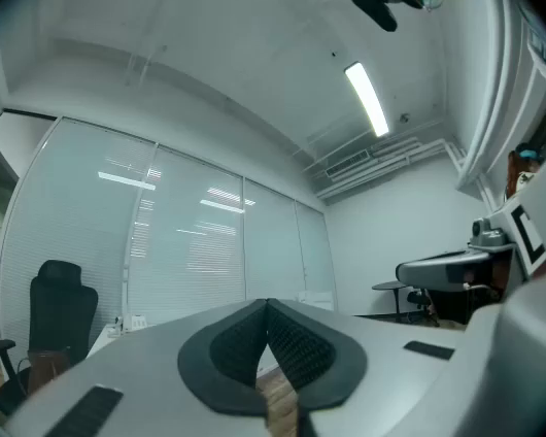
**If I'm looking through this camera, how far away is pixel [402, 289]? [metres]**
around 2.236 metres

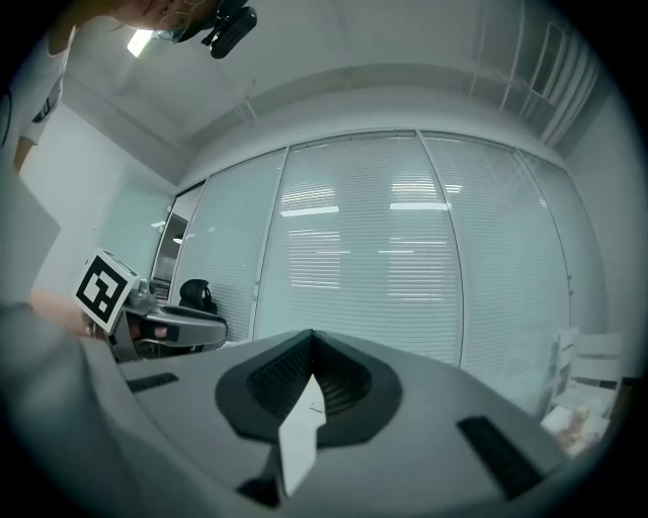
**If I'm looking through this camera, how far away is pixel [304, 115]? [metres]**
around 1.311 metres

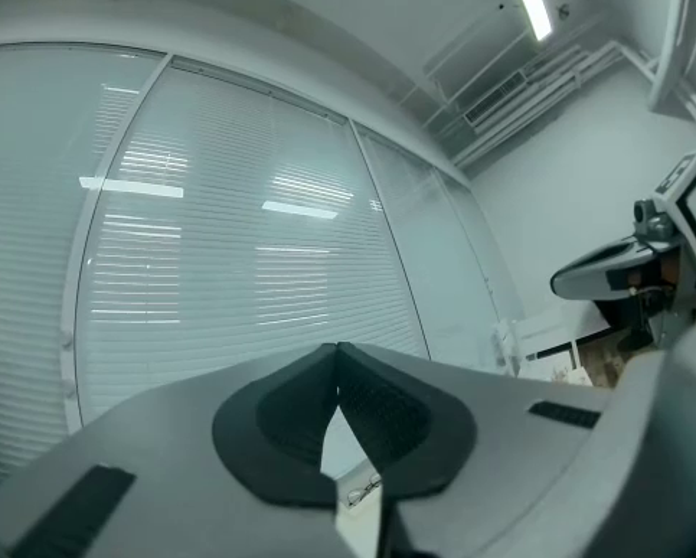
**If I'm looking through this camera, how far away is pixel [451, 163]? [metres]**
around 2.513 metres

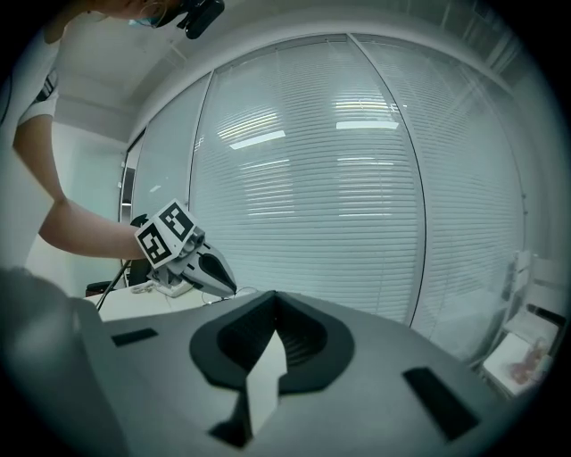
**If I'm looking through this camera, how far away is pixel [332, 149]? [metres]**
around 0.462 metres

